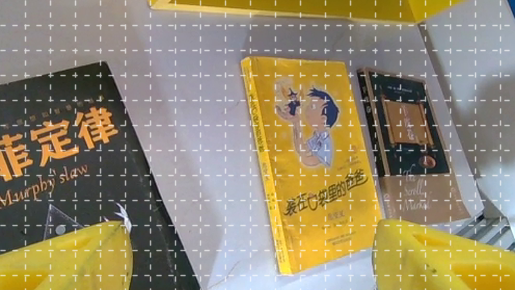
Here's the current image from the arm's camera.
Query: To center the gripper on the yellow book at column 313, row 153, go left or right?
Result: right
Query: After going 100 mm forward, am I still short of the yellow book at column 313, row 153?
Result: yes
